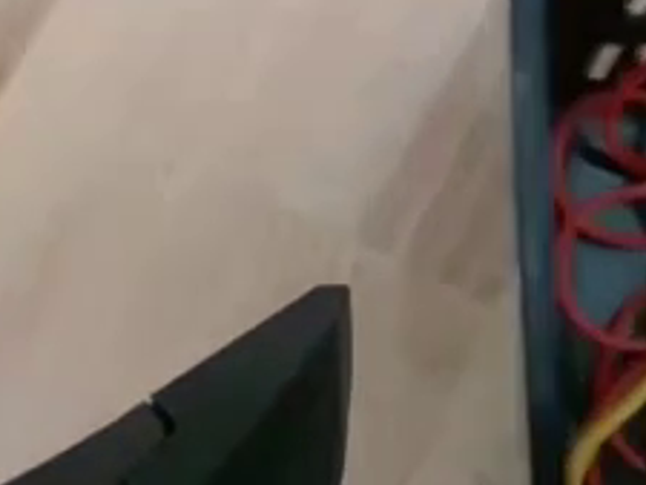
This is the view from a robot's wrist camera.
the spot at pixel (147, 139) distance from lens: 17cm
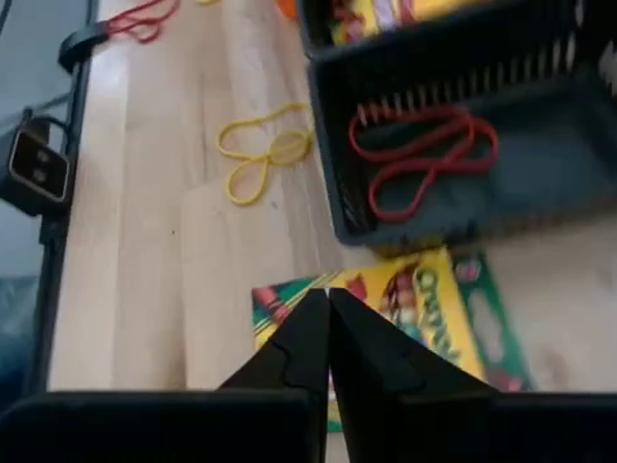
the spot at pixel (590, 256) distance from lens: 19cm
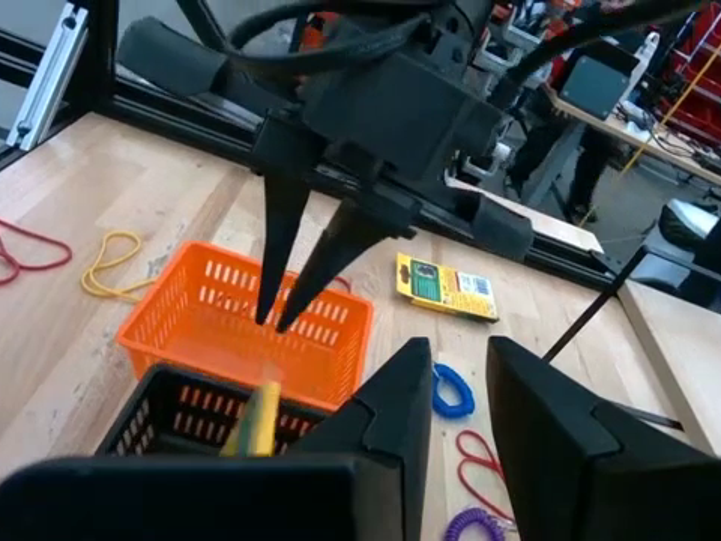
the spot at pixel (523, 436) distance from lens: 8cm
